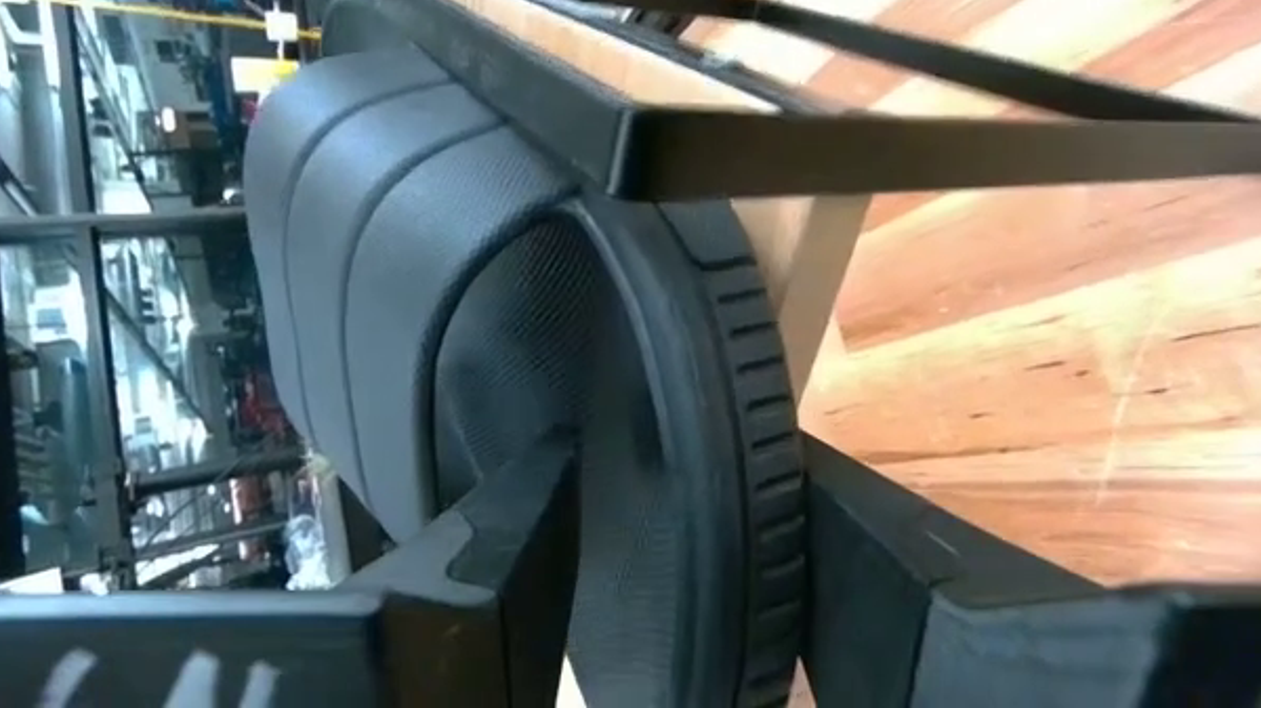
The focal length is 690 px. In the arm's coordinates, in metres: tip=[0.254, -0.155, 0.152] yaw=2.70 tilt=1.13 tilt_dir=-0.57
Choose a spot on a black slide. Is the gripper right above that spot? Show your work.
Black slide: pixel (507, 309)
Where the gripper would land: (1223, 337)
Offset right in the image ≈ -0.009 m
Offset up in the image ≈ 0.023 m
Image right, in the arm's axes = (cos(yaw), sin(yaw)) = (cos(2.70), sin(2.70)) = (-0.904, 0.427)
Image up, in the arm's axes = (-sin(yaw), cos(yaw)) = (-0.427, -0.904)
Move = offset right × image right + offset up × image up = -0.009 × (-0.904, 0.427) + 0.023 × (-0.427, -0.904) = (-0.002, -0.025) m
Target = tip + move = (0.254, -0.155) + (-0.002, -0.025) = (0.252, -0.180) m
Length of the move = √((-0.002)² + (-0.025)²) = 0.025 m
Lined up (within 0.02 m)? 0.025 ≥ 0.02, so no
